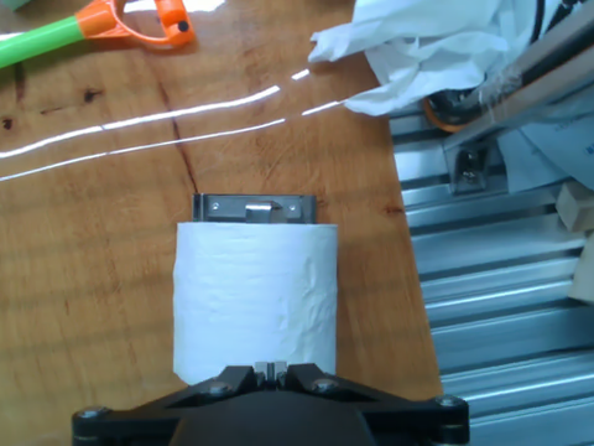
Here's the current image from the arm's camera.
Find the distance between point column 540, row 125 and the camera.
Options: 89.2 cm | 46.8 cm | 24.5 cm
46.8 cm
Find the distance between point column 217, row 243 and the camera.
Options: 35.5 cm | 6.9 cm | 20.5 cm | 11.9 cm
35.5 cm
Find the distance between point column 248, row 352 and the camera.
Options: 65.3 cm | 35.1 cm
35.1 cm
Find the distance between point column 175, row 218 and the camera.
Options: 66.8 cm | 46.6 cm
46.6 cm
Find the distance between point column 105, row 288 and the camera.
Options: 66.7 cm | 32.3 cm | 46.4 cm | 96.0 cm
46.4 cm
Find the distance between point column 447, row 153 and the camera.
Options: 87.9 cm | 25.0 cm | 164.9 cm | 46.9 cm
46.9 cm
